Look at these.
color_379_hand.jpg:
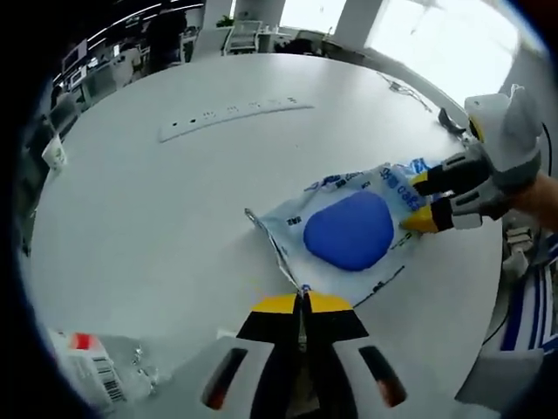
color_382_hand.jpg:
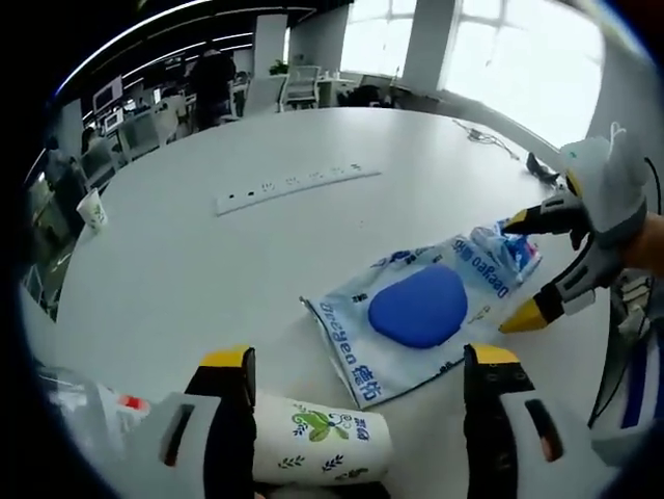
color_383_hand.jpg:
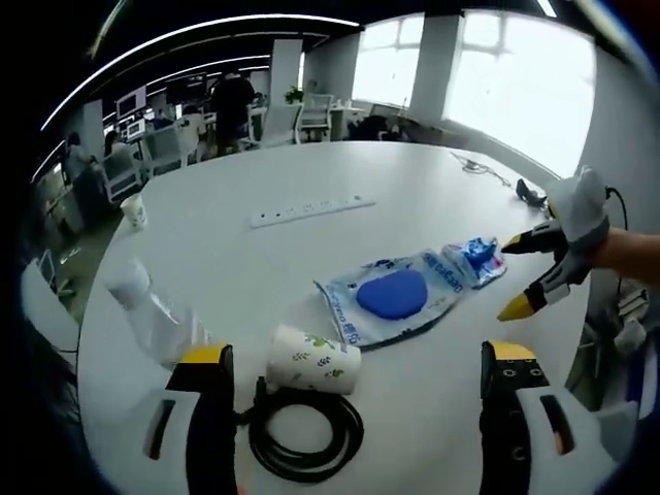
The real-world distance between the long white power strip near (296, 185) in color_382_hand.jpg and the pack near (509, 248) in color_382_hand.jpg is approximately 33.6 centimeters.
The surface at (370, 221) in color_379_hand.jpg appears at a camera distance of 18.7 centimeters.
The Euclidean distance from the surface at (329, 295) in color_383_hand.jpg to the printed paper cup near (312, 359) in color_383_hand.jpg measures 11.1 centimeters.
